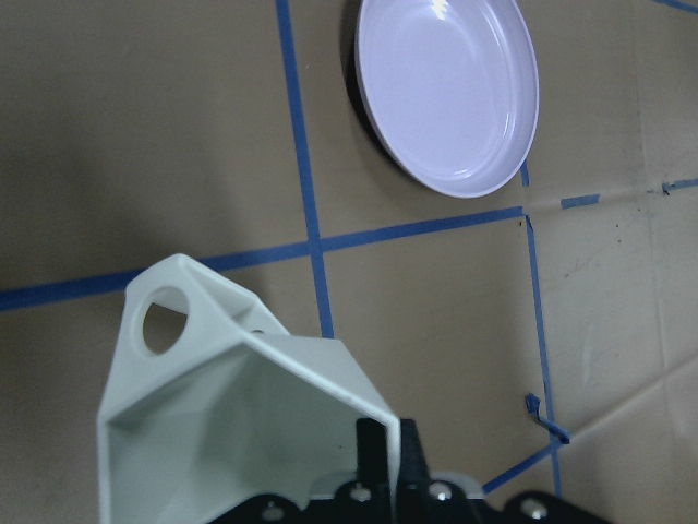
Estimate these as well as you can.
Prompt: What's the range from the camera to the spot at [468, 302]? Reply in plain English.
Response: About 43.5 cm from the camera.

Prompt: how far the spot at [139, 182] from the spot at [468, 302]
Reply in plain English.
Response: The distance is about 27.7 cm.

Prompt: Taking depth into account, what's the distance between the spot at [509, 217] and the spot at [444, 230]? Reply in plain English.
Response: The distance is about 8.2 cm.

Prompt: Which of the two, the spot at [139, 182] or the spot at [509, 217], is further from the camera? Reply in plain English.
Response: The spot at [509, 217] is more distant.

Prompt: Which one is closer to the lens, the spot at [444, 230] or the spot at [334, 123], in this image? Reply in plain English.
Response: That would be the spot at [334, 123].

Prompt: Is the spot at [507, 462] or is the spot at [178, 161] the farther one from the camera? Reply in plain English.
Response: The spot at [507, 462] sits farther back.

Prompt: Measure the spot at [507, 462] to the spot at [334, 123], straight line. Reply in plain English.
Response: I'd say 33.6 cm.

